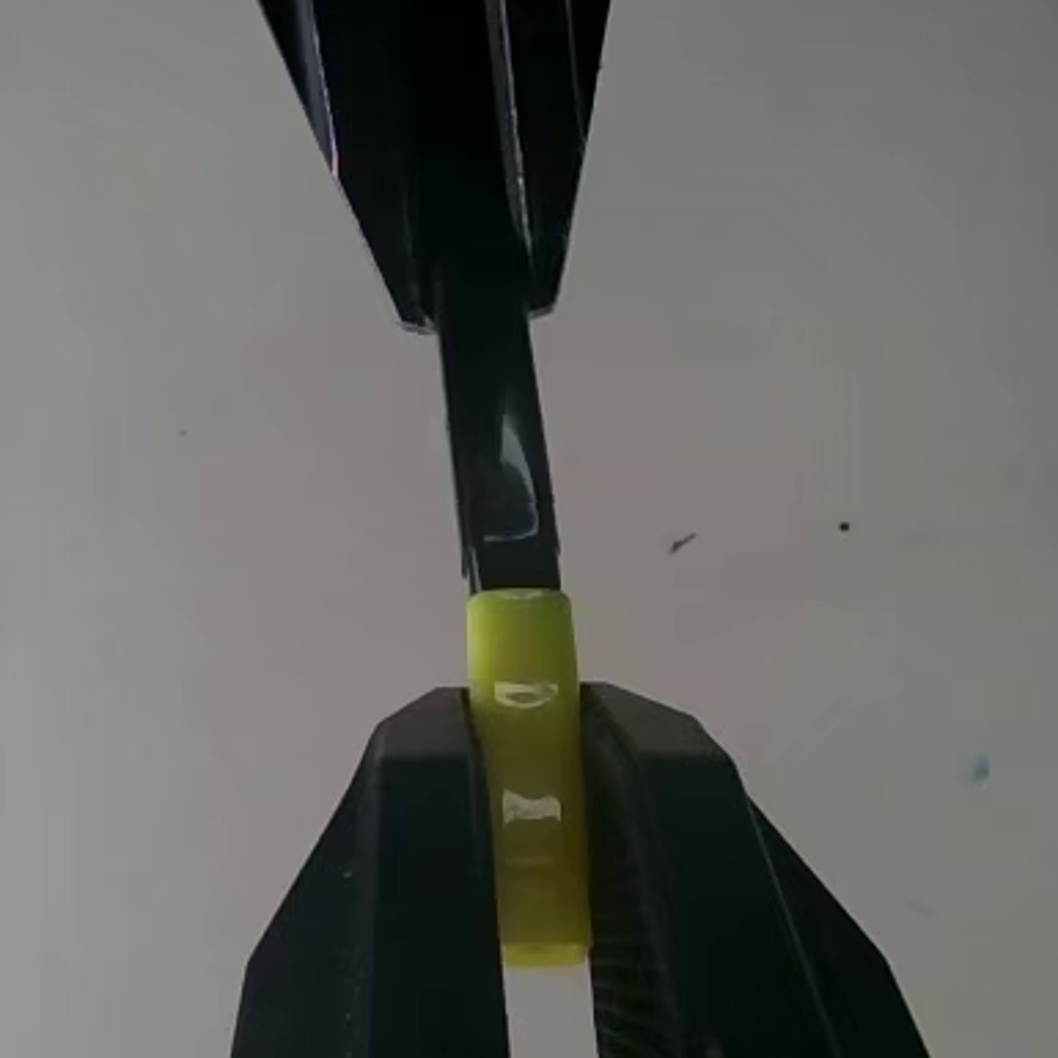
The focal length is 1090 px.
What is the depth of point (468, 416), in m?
0.100
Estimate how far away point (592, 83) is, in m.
0.094
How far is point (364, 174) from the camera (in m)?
0.094
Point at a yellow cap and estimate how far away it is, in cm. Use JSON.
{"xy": [518, 627], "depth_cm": 9.3}
